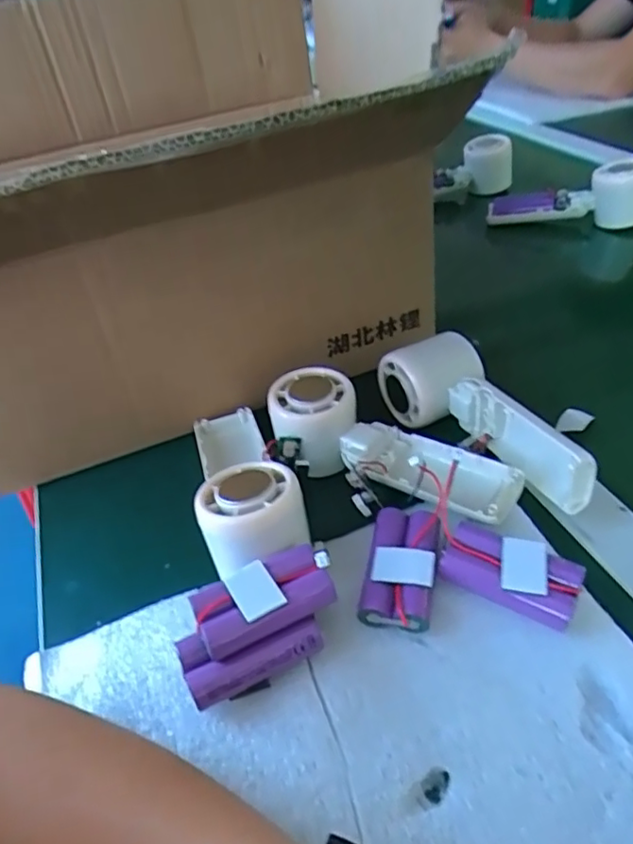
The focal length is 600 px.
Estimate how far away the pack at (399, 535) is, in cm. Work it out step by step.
Endpoints: (417, 511), (401, 628)
True span ≈ 6.4 cm
Apparent span = √((417 - 401)² + (628 - 511)²) = 118 px
Depth = focal length · true span / apparent span = 600 · 6.4 / 118 = 32.5 cm
